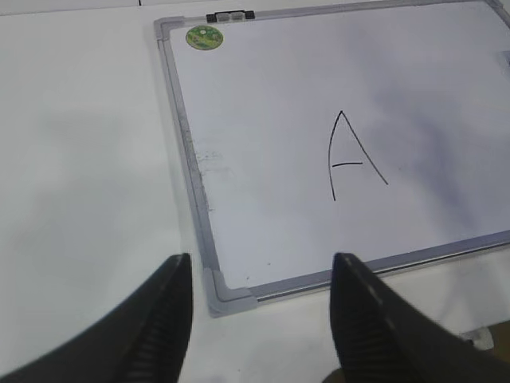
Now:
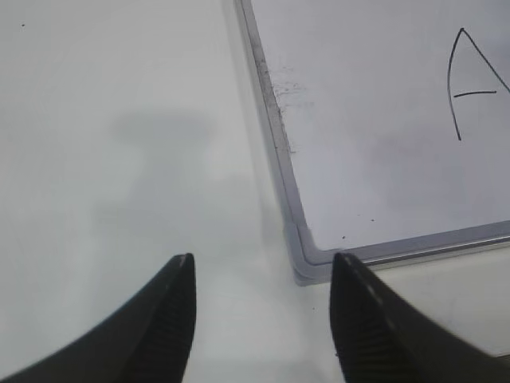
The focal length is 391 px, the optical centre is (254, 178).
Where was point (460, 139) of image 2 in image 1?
[335, 200]
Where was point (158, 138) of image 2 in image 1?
[96, 196]
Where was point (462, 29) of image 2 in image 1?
[341, 112]
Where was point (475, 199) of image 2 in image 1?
[343, 246]
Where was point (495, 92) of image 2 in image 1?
[361, 163]
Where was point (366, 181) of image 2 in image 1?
[266, 233]
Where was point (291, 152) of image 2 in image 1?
[209, 210]
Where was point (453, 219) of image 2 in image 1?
[327, 262]
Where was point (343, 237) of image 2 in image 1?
[248, 278]
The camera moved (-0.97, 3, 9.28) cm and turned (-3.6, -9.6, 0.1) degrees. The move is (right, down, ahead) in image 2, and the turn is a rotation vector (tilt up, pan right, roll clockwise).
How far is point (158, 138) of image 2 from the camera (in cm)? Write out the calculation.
Match in image 1: (96, 196)
Lens distortion: small
With the camera's turn undone = (96, 196) rotated by (3.6, 9.6, -0.1) degrees = (168, 171)
Shift in y = 171 - 138 = 33 px
Pixels from centre = 171 - 178 = -7 px
Depth = (focal length * move down - pixels from centre * move ahead) / shift = (391 * 3 - (-7) * 9.28) / 33 = (1173 - (-64.96)) / 33 = 1237.96 / 33 = 37.5 cm
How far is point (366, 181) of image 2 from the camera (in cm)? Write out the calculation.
Match in image 1: (266, 233)
Lens distortion: small
With the camera's turn undone = (266, 233) rotated by (3.6, 9.6, -0.1) degrees = (332, 209)
Shift in x = 332 - 366 = -34 px
Pixels from centre = 332 - 254 = 78 px
Depth = (focal length * move right - pixels from centre * move ahead) / shift = (391 * (-0.97) - 78 * 9.28) / (-34) = (-379.27 - 723.84) / (-34) = -1103.11 / (-34) = 32.4 cm
